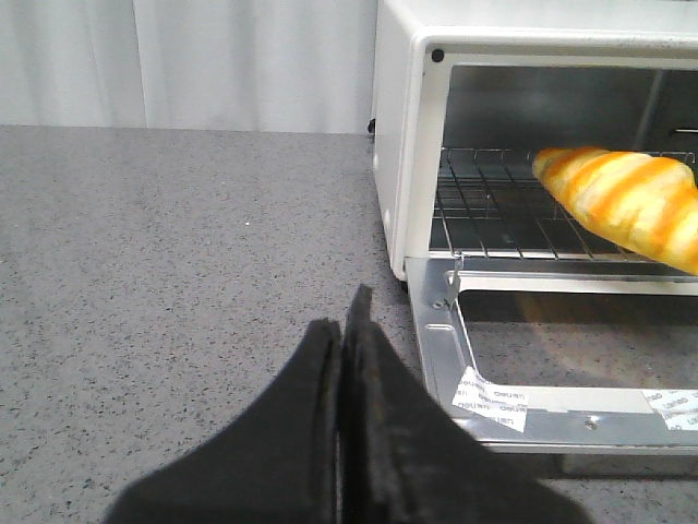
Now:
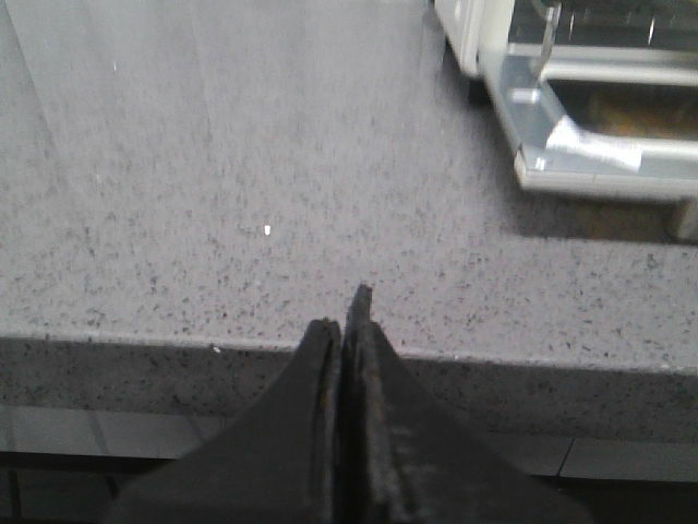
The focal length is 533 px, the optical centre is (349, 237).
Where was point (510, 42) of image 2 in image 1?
[430, 251]
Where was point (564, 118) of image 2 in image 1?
[469, 366]
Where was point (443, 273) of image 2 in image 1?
out of view
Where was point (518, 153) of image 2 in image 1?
hidden
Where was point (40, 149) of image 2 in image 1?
[19, 387]
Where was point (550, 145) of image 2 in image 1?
[456, 401]
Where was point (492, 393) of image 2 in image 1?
out of view
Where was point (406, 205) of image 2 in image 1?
hidden
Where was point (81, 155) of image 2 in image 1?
[56, 395]
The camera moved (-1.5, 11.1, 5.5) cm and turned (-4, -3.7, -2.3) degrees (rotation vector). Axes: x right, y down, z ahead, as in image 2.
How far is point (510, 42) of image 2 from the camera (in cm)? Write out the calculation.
Match in image 1: (430, 251)
Lens distortion: small
Corrected for the turn = (430, 251) rotated by (4, 3.7, 2.3) degrees = (466, 218)
Disparity in y = 218 - 42 = 176 px
Pixels from centre = 218 - 237 = -19 px
Depth = (focal length * move down - pixels from centre * move ahead) / disparity = (533 * 11.1 - (-19) * 5.5) / 176 = (5916.3 - (-104.5)) / 176 = 6020.8 / 176 = 34.2 cm
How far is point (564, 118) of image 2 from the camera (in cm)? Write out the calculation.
Match in image 1: (469, 366)
Lens distortion: small
Corrected for the turn = (469, 366) rotated by (4, 3.7, 2.3) degrees = (499, 334)
Disparity in y = 334 - 118 = 216 px
Pixels from centre = 334 - 237 = 97 px
Depth = (focal length * move down - pixels from centre * move ahead) / disparity = (533 * 11.1 - 97 * 5.5) / 216 = (5916.3 - 533.5) / 216 = 5382.8 / 216 = 24.9 cm
